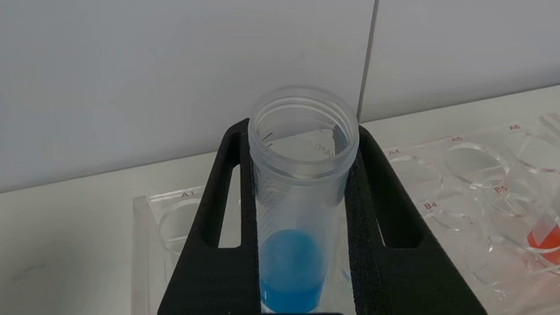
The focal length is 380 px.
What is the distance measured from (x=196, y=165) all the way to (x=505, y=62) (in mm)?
297

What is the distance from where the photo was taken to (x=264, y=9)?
24.8 centimetres

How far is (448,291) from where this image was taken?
69 mm

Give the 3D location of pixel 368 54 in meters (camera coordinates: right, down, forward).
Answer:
(0.070, -0.082, 0.301)

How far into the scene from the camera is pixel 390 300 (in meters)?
0.068

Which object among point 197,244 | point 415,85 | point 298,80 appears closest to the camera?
point 197,244

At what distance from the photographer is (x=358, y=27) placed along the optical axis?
0.280m

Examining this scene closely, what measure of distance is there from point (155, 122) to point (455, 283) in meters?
0.257

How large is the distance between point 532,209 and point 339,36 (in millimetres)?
167

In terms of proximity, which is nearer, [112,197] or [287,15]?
[287,15]

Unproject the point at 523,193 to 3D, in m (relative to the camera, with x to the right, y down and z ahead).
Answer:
(0.142, 0.021, 0.227)

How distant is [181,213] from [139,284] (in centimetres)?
3.8

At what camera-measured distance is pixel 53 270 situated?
25.2cm

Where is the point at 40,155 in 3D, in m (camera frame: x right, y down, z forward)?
(-0.181, -0.002, 0.277)

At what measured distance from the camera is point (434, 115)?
359mm

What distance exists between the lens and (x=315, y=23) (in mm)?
267

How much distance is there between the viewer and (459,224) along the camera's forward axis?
0.764 feet

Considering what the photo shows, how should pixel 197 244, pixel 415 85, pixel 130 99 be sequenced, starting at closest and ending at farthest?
pixel 197 244, pixel 130 99, pixel 415 85

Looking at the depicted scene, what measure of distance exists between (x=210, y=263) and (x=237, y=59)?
21.5 centimetres

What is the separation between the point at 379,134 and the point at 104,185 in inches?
9.28

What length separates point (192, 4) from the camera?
23.2cm

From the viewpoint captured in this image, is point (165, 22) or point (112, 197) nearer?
point (165, 22)
